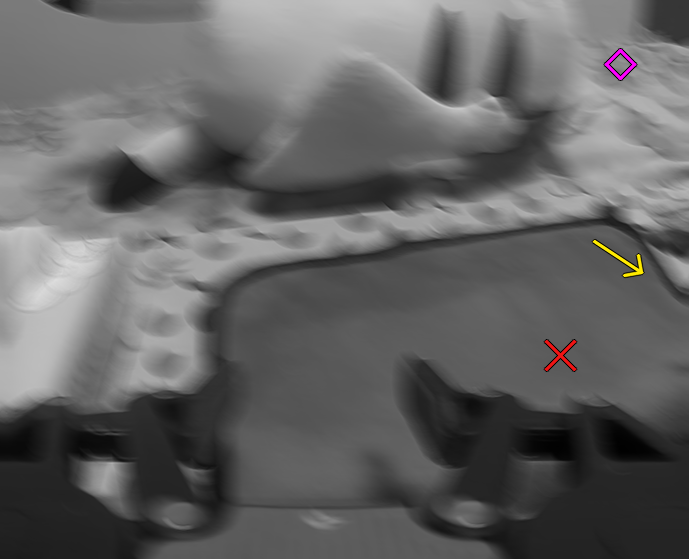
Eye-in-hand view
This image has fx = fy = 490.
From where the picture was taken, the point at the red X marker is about 24.3 centimetres away.
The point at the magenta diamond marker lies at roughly 70.9 centimetres from the camera.
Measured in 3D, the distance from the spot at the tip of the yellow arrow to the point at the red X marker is 10.9 centimetres.
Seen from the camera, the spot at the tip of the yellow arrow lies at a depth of 29.1 centimetres.
